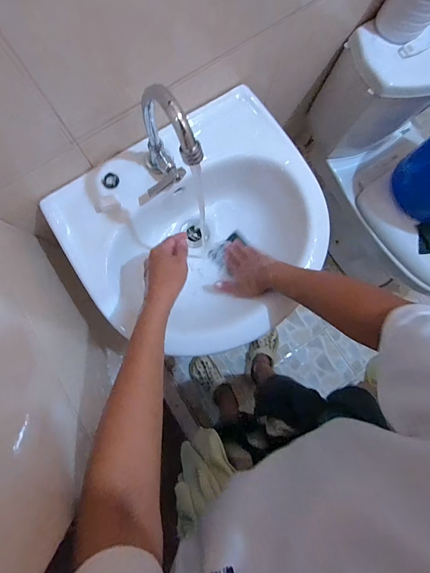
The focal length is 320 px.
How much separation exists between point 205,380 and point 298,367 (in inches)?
14.87

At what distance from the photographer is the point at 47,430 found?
318mm

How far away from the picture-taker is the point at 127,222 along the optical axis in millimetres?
519

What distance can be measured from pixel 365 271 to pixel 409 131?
1.612ft

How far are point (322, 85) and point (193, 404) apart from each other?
1.105 metres

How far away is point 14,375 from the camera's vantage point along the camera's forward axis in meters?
0.322

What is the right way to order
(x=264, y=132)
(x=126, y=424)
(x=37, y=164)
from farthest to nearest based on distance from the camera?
(x=264, y=132) → (x=37, y=164) → (x=126, y=424)

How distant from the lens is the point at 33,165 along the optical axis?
0.436 m

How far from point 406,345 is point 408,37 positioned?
0.620 metres

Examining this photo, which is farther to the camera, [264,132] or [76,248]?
[264,132]

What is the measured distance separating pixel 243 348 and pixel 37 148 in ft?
3.415

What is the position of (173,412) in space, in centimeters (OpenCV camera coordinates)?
(-15.8, 44.6, 122.2)

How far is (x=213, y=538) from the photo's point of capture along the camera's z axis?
312 mm

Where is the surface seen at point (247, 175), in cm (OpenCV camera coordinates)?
(6.0, -22.0, 60.0)

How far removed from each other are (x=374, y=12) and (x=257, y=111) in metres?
0.341

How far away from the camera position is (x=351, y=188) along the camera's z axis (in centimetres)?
95.4

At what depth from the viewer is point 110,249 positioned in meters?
0.507

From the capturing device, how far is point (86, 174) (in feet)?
1.632

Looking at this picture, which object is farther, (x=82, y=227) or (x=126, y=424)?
(x=82, y=227)

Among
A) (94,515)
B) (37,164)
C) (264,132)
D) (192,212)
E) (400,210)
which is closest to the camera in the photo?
(94,515)

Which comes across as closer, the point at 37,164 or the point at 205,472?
the point at 37,164

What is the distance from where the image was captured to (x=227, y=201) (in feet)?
2.087

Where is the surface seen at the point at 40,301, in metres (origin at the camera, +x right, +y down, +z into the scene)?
(-0.264, 0.020, 0.463)
